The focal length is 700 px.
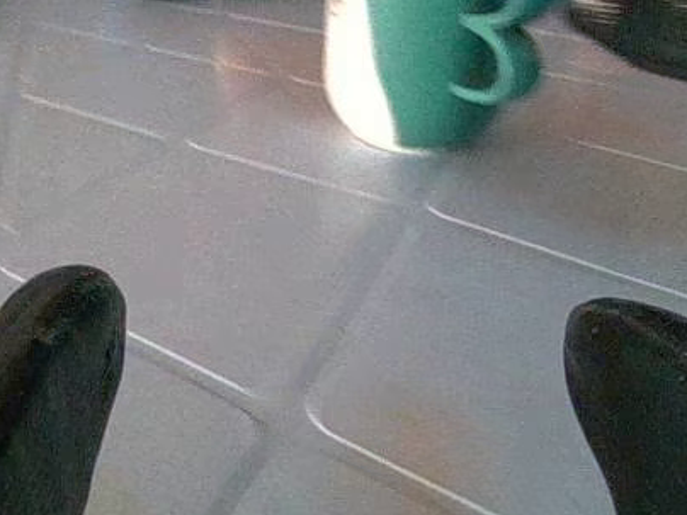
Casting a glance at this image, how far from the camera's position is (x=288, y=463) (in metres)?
0.141

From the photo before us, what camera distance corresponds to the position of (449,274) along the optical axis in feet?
0.686

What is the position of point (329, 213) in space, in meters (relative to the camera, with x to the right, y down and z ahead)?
(-0.005, -0.015, 0.237)

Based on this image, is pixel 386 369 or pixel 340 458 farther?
pixel 386 369

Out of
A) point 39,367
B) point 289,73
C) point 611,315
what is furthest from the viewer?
point 289,73

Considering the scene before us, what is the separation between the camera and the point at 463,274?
21.0cm

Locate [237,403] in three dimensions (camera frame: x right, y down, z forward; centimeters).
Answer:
(-2.4, 3.3, 15.4)

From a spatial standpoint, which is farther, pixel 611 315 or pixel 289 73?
pixel 289 73

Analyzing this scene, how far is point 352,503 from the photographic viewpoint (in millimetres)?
134

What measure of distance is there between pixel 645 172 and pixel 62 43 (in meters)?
0.330

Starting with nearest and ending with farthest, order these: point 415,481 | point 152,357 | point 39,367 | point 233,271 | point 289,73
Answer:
point 39,367 → point 415,481 → point 152,357 → point 233,271 → point 289,73

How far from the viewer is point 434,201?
250mm

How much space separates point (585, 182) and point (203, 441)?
19.2cm

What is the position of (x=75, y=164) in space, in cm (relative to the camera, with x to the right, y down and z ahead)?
(-10.3, -3.6, 25.9)

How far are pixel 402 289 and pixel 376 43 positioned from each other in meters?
0.111

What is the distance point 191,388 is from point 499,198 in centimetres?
14.5

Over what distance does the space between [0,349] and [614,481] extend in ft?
0.247

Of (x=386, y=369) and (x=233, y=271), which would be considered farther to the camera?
(x=233, y=271)

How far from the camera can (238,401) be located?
0.154 m

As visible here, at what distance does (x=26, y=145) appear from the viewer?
0.892ft

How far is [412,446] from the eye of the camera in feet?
0.487

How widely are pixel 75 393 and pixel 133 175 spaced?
7.26 inches

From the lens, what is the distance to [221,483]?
0.134m
